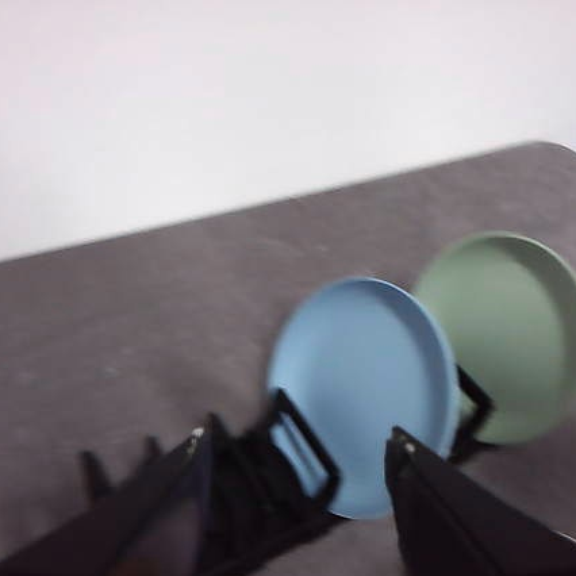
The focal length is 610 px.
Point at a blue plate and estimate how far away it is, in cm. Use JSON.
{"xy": [363, 358], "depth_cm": 53.6}
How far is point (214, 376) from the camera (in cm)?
65.7
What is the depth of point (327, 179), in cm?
95.0
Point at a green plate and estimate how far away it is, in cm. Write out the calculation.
Position in the image: (515, 314)
Endpoints: (476, 235), (556, 421)
Apparent size = sqrt((556 - 476)^2 + (421 - 235)^2) = 202 px
Real size: about 18.7 cm
Depth = focal length * real size / apparent size = 610 * 18.7 / 202 = 56.5 cm
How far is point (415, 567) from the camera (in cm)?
11.2
